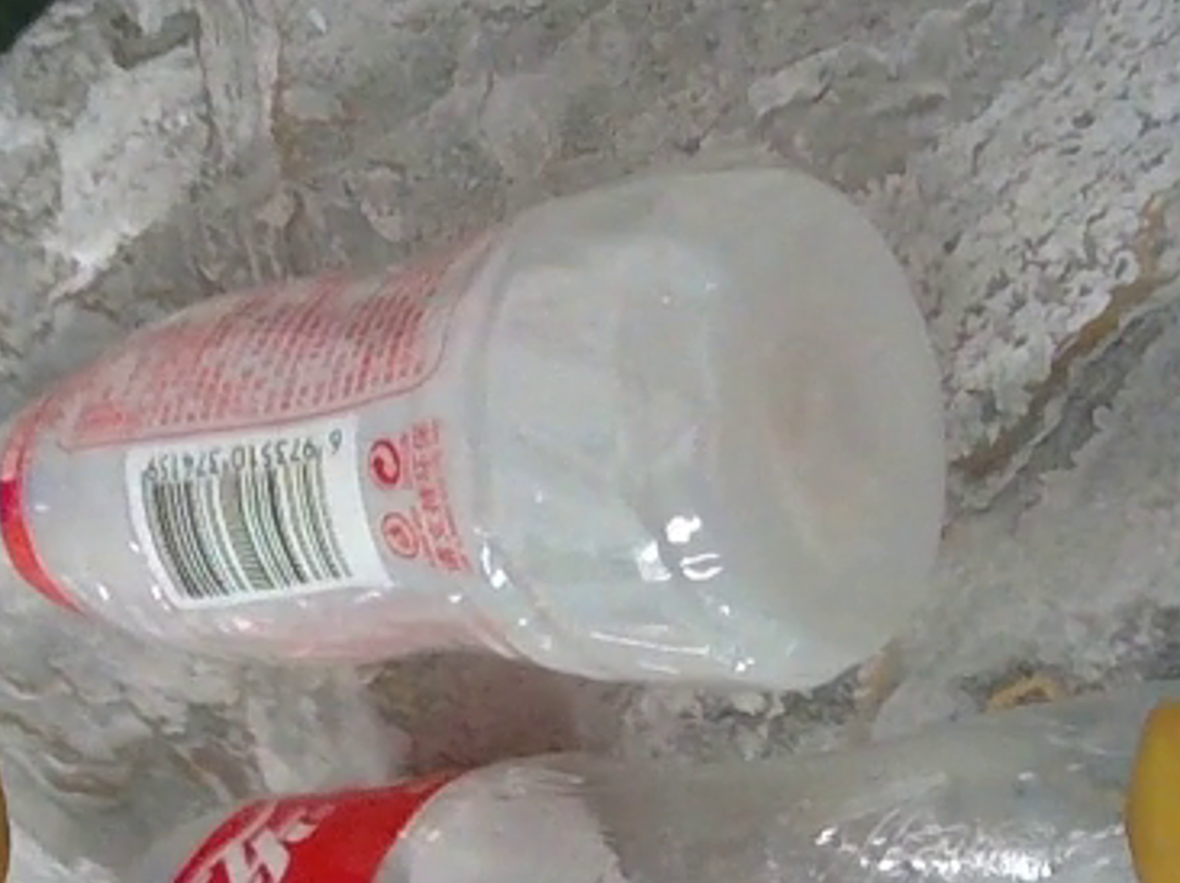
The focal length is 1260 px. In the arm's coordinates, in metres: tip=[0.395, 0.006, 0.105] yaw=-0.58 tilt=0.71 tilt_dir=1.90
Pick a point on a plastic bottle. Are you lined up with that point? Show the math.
Plastic bottle: pixel (620, 439)
Spot straight below the gripper: (747, 663)
Offset right in the image ≈ -0.008 m
Offset up in the image ≈ 0.021 m
Image right, in the arm's axes = (cos(yaw), sin(yaw)) = (cos(-0.58), sin(-0.58)) = (0.836, -0.548)
Image up, in the arm's axes = (-sin(yaw), cos(yaw)) = (0.548, 0.836)
Move = offset right × image right + offset up × image up = -0.008 × (0.836, -0.548) + 0.021 × (0.548, 0.836) = (0.005, 0.022) m
Target = tip + move = (0.395, 0.006) + (0.005, 0.022) = (0.400, 0.028) m
Length of the move = √(0.005² + 0.022²) = 0.023 m
Lined up (within 0.02 m)? 0.023 ≥ 0.02, so no
